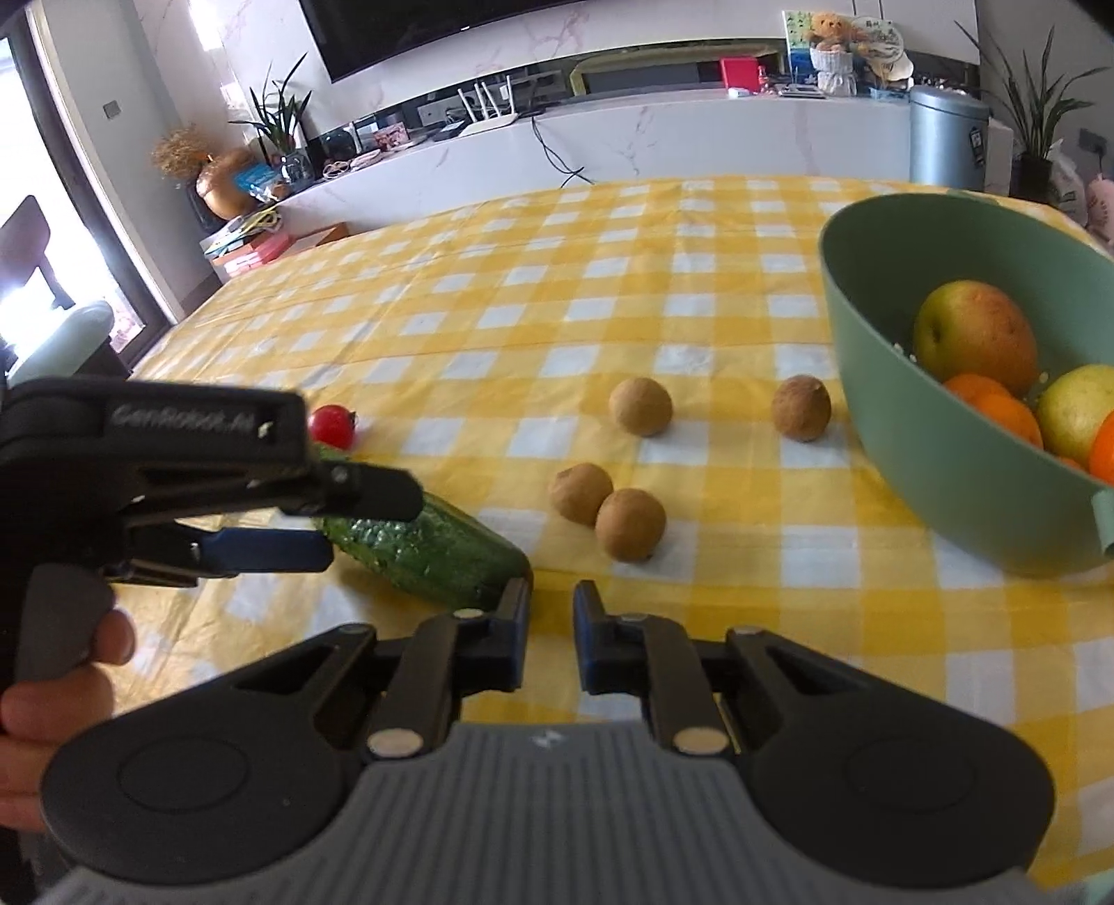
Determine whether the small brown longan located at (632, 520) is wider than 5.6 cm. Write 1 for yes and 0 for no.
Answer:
0
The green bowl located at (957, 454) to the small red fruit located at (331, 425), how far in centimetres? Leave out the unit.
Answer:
28.2
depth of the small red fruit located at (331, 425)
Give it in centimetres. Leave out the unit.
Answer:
26.9
